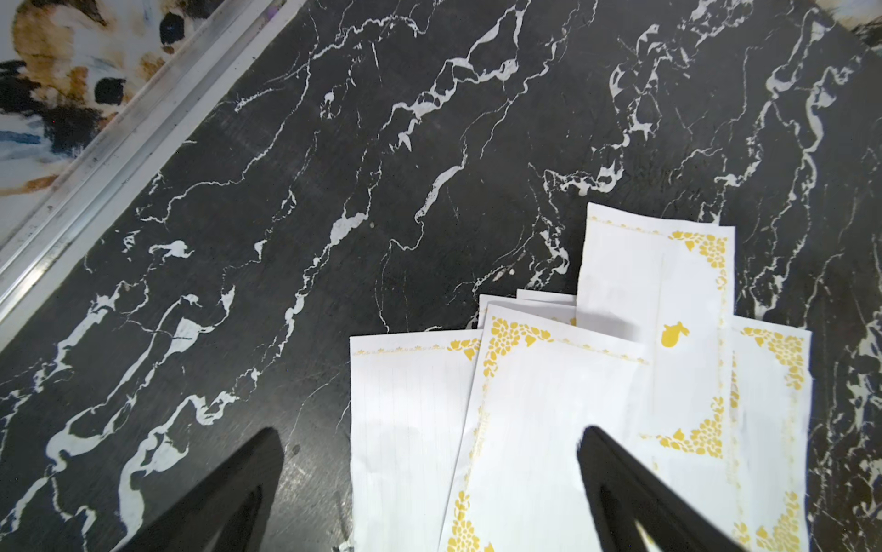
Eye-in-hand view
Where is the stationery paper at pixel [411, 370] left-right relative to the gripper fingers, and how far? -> 1.2cm to the left
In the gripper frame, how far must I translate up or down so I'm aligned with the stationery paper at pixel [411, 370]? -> 5.0cm down
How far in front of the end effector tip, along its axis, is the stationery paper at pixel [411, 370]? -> ~8.1cm
